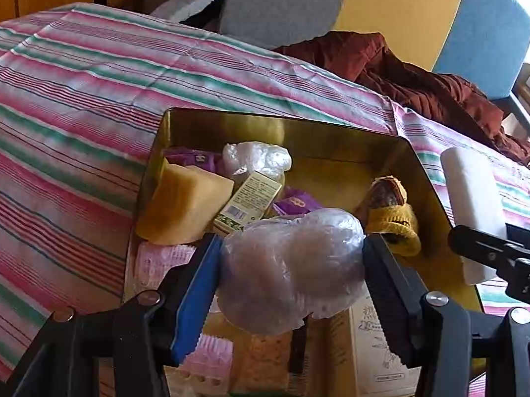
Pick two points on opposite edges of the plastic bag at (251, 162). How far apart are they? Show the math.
Real size ~ 7.0 cm
Edges: (222, 163), (291, 162)
Size in pixels = sqrt((291 - 222)**2 + (163 - 162)**2) = 69 px
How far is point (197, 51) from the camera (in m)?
0.462
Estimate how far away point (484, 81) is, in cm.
95.0
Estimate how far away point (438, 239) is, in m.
0.277
